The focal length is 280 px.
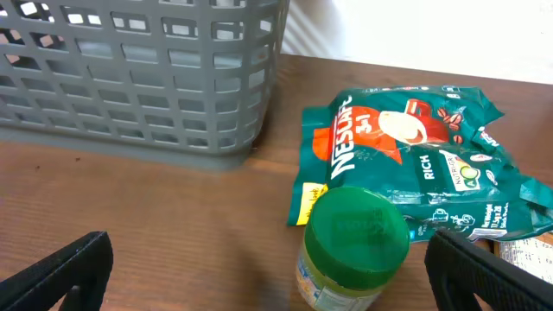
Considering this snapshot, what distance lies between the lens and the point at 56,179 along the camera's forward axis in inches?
11.77

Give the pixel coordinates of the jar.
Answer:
(356, 246)

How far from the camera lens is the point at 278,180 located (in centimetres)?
32.3

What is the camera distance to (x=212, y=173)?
323 mm

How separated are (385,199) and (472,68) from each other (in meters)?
0.54

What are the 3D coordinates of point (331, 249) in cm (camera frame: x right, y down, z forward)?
(3.5, 5.8, 17.1)

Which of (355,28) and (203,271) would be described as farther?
(355,28)

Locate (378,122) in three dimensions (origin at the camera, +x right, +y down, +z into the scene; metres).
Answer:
(0.108, -0.033, 0.292)

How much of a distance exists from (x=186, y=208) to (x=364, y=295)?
0.18m

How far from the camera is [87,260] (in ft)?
0.27

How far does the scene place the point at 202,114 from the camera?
0.840 feet

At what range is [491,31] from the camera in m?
0.53

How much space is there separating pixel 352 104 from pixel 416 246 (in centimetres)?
16.9

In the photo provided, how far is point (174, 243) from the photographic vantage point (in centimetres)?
25.5

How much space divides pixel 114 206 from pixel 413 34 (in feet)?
1.91

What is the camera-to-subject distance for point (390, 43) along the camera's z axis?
56.1 centimetres

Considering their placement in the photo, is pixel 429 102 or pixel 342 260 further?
pixel 429 102

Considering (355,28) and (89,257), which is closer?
(89,257)
